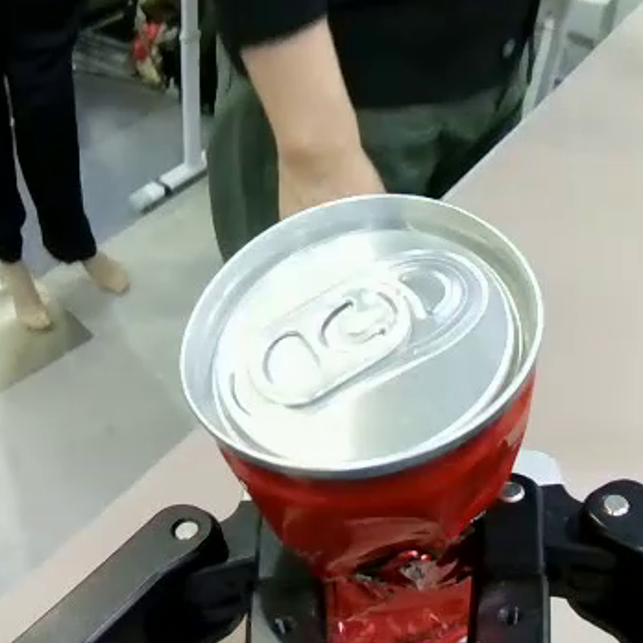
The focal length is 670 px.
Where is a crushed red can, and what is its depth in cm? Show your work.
Location: (359, 355)
Endpoints: (247, 492), (541, 296)
Size in the image = sqrt((541 - 247)^2 + (492 - 296)^2) = 353 px
True size ≈ 4.8 cm
Depth = focal length * true size / size in the image = 670 * 4.8 / 353 = 9.1 cm
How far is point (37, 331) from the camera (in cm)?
145.4
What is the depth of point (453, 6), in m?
0.489
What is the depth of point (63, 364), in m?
1.387
